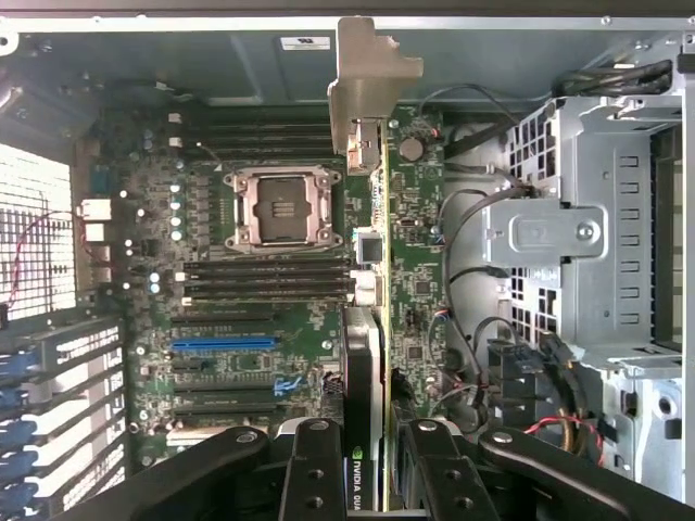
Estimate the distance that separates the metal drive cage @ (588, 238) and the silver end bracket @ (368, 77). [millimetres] around 249 mm
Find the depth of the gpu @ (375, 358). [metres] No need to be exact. around 0.13 m
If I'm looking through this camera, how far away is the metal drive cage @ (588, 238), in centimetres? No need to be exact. around 31 cm
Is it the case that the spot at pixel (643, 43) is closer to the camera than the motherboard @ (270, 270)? yes
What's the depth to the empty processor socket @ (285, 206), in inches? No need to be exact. around 15 in
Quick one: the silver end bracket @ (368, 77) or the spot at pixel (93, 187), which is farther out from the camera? the spot at pixel (93, 187)
